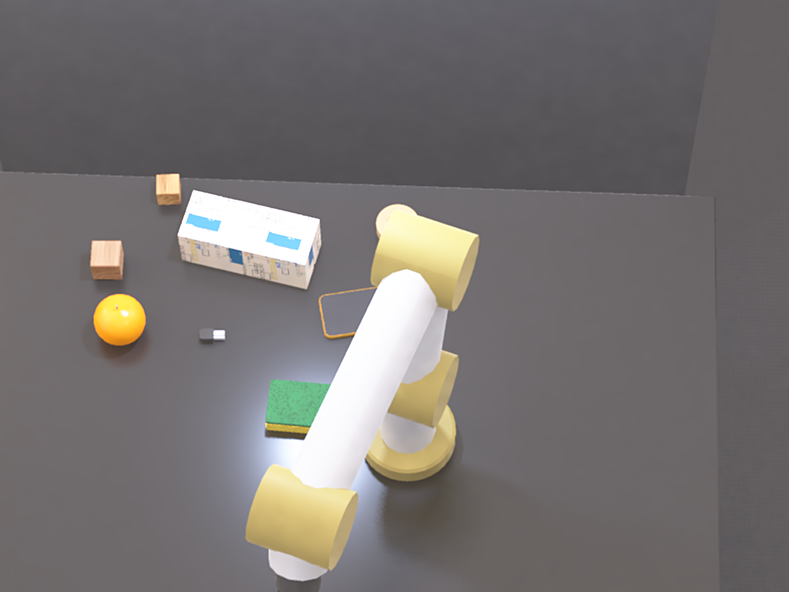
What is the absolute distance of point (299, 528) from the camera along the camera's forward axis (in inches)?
128.46

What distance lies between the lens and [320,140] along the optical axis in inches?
177.88

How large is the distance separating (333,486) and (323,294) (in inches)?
23.98

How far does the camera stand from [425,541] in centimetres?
367.3

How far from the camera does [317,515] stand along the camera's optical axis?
3.261 meters

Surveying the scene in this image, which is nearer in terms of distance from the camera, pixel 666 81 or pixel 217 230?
pixel 217 230

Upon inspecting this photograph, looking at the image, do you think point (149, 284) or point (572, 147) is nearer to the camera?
point (149, 284)

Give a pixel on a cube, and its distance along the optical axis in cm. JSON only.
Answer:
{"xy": [106, 260], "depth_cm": 383.4}

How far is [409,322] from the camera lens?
3.355 m

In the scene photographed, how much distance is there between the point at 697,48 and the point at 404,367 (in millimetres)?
1087

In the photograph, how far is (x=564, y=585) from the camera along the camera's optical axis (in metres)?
3.641

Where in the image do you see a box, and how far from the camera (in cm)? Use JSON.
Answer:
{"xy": [250, 240], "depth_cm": 380.9}

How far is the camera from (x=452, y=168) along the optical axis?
458.0 cm

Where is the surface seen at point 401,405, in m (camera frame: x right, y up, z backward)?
(0.010, -0.145, -3.537)

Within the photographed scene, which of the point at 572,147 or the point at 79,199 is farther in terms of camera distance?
the point at 572,147

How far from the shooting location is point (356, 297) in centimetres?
384.1

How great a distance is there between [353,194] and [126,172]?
2.700ft

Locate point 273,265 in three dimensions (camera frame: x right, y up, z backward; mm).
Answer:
(-174, 44, -3818)

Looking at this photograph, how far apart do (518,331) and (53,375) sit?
0.666 metres
